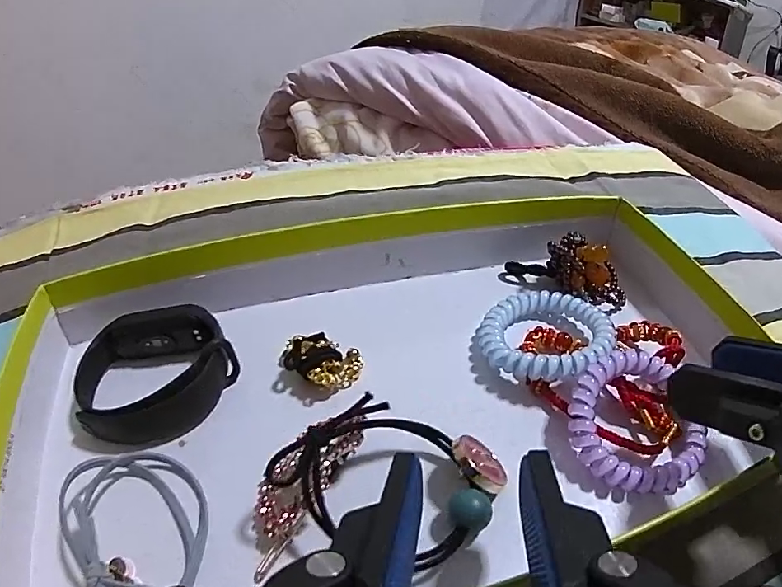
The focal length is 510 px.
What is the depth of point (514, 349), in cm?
18.5
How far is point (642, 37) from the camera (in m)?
0.947
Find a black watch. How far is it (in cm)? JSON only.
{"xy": [175, 332], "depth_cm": 16.8}
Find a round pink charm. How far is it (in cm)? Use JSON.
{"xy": [491, 477], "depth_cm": 14.6}
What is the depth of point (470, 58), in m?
0.529
